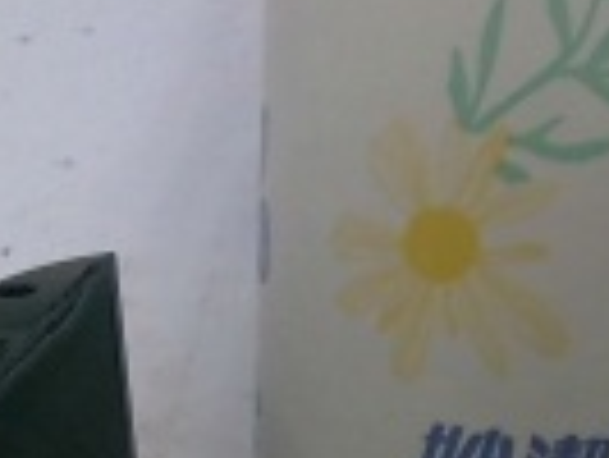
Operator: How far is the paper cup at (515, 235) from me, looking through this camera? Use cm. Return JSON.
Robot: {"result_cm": 7.5}
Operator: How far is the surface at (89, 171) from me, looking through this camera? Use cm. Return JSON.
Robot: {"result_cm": 28.7}
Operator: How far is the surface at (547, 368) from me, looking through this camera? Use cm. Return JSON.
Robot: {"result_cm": 6.5}
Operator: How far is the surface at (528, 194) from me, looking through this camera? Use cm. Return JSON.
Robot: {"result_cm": 7.5}
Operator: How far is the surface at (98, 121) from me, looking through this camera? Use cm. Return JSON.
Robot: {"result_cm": 29.9}
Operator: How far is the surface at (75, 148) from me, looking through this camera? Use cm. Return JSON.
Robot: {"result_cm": 29.3}
